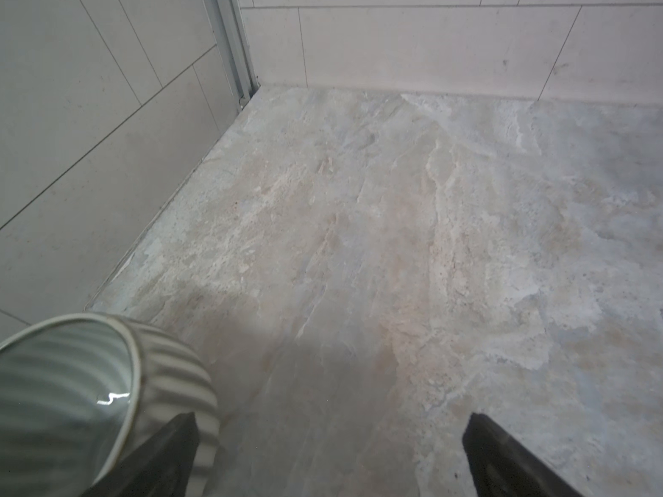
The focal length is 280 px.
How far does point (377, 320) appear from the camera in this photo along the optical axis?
0.633 feet

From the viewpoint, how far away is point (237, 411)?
0.166 metres

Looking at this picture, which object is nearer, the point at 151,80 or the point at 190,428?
the point at 190,428

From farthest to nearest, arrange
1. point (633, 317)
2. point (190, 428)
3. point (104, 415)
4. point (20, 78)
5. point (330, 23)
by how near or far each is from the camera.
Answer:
1. point (330, 23)
2. point (20, 78)
3. point (633, 317)
4. point (104, 415)
5. point (190, 428)

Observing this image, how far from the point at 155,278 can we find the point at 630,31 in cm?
51.5

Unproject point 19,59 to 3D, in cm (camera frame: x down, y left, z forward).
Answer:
(-12.5, 22.0, 20.6)

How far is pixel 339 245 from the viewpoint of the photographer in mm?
234

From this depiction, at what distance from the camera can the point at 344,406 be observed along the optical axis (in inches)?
6.41

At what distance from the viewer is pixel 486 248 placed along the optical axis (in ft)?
0.725

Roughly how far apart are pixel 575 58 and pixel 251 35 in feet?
1.320

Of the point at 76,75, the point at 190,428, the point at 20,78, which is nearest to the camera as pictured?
the point at 190,428

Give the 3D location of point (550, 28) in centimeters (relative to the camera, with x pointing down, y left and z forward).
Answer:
(-22.2, -23.8, 32.2)

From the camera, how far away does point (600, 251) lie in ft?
0.694

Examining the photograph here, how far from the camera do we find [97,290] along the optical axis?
265 millimetres

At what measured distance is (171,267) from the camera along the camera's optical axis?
0.237m

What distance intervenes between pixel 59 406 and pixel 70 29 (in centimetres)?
26.7

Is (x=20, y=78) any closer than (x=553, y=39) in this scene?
Yes

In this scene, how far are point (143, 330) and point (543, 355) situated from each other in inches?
8.61

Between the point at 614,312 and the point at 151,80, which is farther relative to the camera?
the point at 151,80

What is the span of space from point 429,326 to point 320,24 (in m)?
0.377

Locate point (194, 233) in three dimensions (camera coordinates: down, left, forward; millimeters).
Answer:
(-12, 124, 258)

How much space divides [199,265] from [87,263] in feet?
0.374

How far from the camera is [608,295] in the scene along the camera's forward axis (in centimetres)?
19.0
